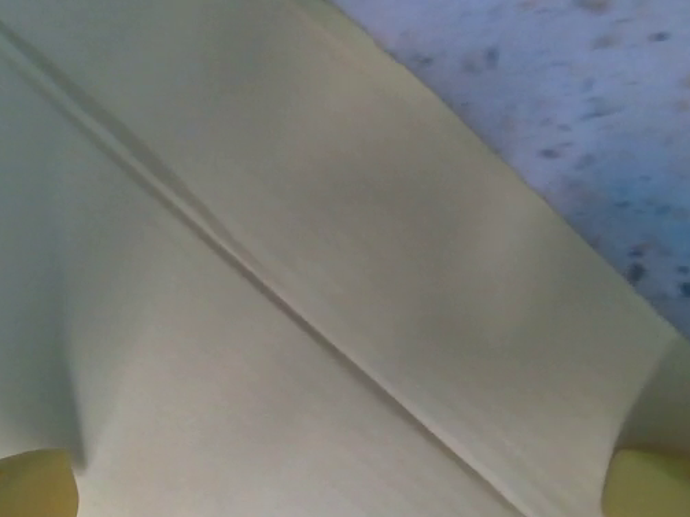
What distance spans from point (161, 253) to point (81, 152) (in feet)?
0.070

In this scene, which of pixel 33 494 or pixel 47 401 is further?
pixel 47 401

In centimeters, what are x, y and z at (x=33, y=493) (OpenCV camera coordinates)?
(-4.8, 3.6, 7.9)

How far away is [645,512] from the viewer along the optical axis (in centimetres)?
8.2

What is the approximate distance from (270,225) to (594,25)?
2.21 inches

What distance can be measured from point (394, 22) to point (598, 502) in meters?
0.086

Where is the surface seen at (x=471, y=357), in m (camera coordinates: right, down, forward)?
(0.021, 0.017, 0.089)

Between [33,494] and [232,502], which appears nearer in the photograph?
[33,494]

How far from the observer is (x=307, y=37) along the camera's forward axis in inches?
3.23

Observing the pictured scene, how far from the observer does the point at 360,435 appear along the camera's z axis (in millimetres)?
94

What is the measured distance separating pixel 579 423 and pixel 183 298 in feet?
0.232

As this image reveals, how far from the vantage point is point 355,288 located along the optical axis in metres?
0.089

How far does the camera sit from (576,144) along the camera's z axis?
0.267 ft

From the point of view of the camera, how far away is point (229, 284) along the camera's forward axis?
0.091 m

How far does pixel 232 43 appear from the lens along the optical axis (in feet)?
0.274

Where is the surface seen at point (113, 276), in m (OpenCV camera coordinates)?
(-0.041, 0.003, 0.093)

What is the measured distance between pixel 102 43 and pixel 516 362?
3.34 inches

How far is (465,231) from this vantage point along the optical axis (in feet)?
0.281

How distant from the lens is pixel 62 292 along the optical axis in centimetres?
9.5

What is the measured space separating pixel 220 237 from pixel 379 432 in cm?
4.4
